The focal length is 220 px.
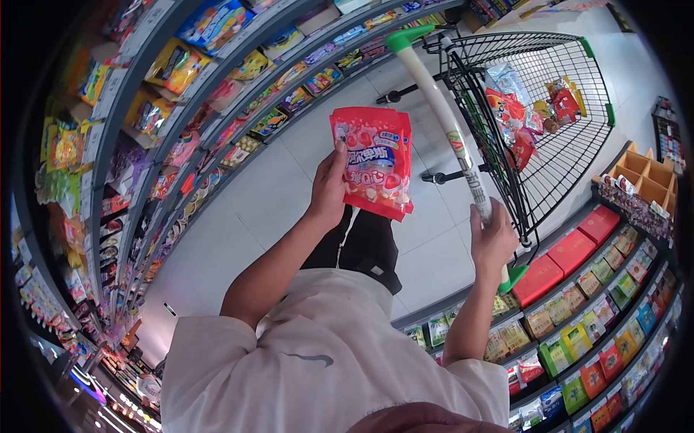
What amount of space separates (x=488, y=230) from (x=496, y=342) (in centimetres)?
115.3

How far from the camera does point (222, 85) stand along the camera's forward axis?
0.46 meters

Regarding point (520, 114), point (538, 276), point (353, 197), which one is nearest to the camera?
point (353, 197)

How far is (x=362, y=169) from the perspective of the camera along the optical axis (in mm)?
288

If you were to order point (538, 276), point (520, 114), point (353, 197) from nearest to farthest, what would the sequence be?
point (353, 197), point (520, 114), point (538, 276)

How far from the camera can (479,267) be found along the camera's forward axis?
330mm

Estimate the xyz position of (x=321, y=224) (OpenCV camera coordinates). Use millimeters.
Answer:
(-43, 0, 328)

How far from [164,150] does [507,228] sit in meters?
0.78

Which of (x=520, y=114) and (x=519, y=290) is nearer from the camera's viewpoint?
(x=520, y=114)

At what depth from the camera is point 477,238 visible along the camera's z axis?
1.082 feet

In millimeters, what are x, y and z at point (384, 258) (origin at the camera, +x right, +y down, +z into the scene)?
(90, 92, 584)

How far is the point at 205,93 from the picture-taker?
1.205ft

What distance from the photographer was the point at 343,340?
27.3 cm

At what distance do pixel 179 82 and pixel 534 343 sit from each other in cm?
175.1

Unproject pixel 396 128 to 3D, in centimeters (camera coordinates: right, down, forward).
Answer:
(4.9, -10.3, 22.2)

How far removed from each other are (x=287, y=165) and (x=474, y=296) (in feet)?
3.77

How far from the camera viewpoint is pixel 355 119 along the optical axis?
0.852 feet

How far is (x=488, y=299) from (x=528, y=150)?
59.7cm

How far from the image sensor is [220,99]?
52.4 centimetres

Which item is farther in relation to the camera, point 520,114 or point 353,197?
point 520,114

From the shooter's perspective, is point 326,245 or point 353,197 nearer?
point 353,197

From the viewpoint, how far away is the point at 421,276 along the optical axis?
4.643 ft

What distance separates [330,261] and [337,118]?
1.223 ft
